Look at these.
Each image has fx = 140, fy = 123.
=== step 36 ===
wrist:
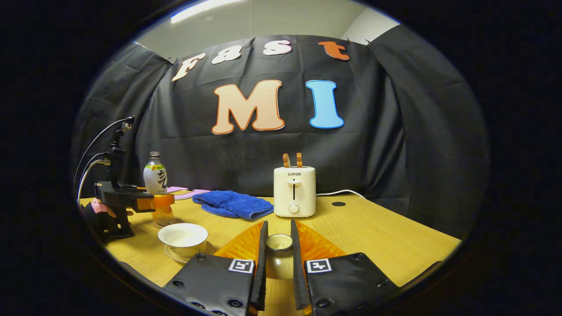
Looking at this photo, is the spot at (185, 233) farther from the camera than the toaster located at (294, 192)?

No.

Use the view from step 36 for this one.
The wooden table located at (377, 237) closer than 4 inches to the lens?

No.

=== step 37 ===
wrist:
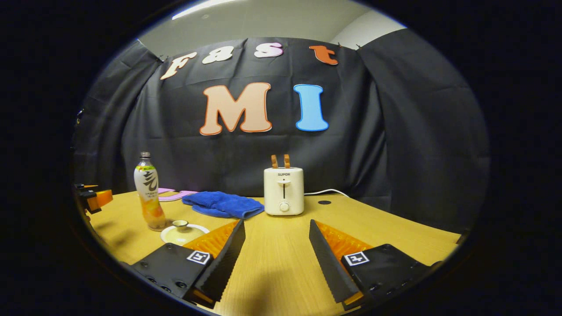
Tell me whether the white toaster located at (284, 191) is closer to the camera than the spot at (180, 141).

Yes.

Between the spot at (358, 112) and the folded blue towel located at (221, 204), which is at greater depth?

I'd go with the spot at (358, 112).

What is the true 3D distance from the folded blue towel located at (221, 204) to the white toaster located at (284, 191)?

I'd say 9.0 inches.

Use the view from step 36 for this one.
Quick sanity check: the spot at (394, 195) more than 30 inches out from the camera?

No.

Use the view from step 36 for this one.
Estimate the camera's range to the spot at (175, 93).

I'd estimate 26.7 inches.

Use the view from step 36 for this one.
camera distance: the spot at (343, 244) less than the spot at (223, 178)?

Yes.

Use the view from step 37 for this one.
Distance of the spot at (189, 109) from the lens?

Depth: 24.7 inches.

